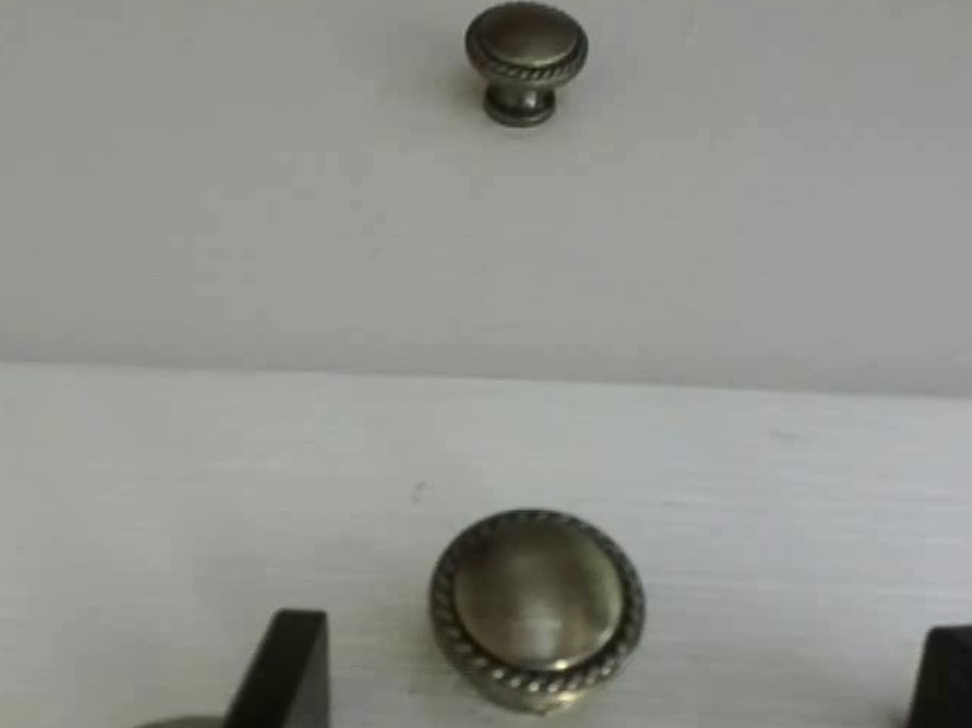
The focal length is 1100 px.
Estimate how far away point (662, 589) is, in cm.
18.1
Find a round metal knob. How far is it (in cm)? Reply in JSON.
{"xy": [521, 38], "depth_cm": 25.9}
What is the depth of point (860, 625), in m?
0.177
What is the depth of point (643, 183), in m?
0.254
